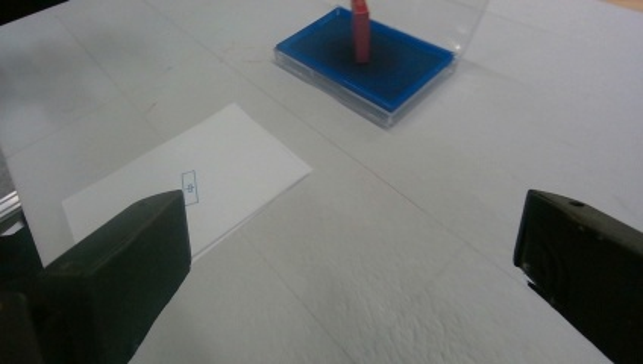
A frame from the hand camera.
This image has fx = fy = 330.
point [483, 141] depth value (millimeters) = 233
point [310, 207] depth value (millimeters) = 216
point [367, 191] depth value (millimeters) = 219
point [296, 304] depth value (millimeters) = 182
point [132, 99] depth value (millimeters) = 302
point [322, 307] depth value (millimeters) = 179
